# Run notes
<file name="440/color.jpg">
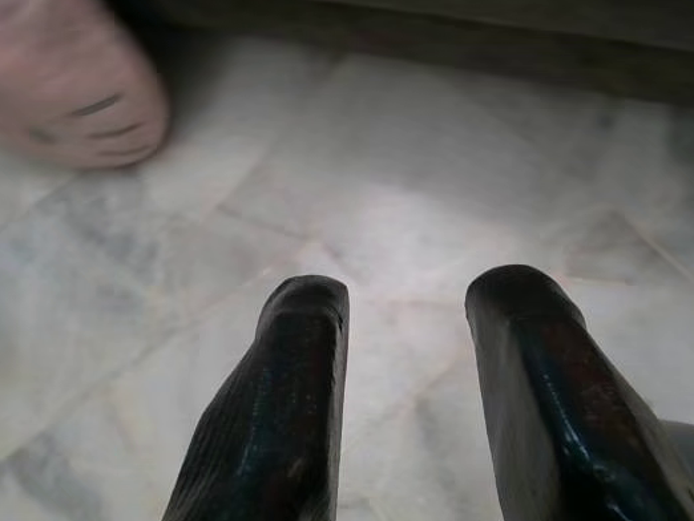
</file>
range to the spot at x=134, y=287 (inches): 31
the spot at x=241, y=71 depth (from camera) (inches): 32
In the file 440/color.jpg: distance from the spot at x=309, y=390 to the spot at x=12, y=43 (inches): 27
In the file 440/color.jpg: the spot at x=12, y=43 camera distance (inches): 23
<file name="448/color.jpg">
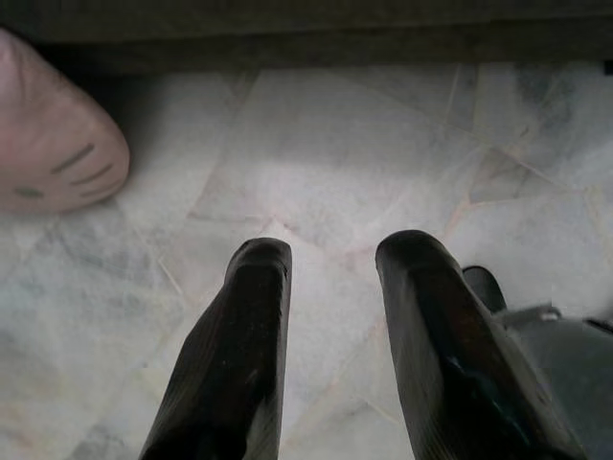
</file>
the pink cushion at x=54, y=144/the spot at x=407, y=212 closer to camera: pink cushion at x=54, y=144
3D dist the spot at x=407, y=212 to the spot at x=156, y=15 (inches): 17
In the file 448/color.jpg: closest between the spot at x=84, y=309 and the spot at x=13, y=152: spot at x=13, y=152
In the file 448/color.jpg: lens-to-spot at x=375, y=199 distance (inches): 25
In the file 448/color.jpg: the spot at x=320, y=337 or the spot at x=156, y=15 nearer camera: spot at x=156, y=15
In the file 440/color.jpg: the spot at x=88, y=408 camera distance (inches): 31
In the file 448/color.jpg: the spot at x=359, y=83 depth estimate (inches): 26
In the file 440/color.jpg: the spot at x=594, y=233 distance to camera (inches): 25
